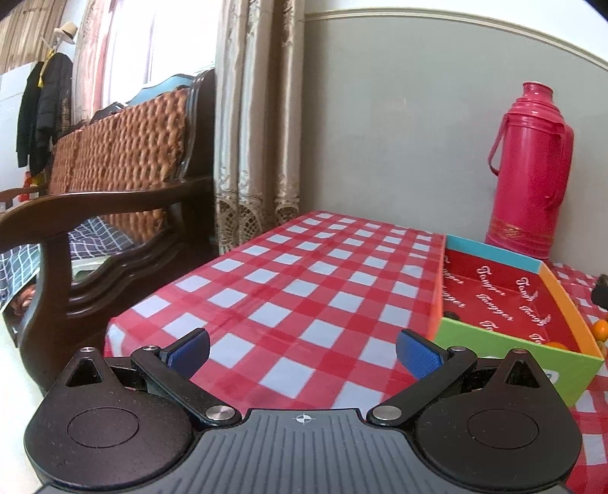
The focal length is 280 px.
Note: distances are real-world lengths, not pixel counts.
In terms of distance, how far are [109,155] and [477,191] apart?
120.2cm

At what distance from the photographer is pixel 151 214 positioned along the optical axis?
2.267 feet

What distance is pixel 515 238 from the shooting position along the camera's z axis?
0.396m

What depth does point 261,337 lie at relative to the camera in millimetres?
239

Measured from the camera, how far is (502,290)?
1.093ft

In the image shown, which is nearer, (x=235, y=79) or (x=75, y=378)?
(x=75, y=378)

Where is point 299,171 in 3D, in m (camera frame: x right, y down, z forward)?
(-0.011, -0.234, 0.710)

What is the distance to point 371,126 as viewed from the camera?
588mm

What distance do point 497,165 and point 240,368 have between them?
0.600 metres

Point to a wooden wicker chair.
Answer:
(114, 181)

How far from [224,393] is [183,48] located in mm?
1267

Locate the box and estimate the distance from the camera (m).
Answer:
[490, 251], 0.340 m

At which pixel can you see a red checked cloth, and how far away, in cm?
[304,280], 34.1 cm

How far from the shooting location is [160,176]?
0.676m

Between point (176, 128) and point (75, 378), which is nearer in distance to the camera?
point (75, 378)

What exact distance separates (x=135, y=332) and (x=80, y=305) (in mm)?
366

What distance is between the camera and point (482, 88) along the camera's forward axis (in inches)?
17.21

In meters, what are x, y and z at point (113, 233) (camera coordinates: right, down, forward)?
(-0.603, -0.093, 0.751)

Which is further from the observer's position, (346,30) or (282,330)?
(346,30)

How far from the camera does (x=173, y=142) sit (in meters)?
0.659
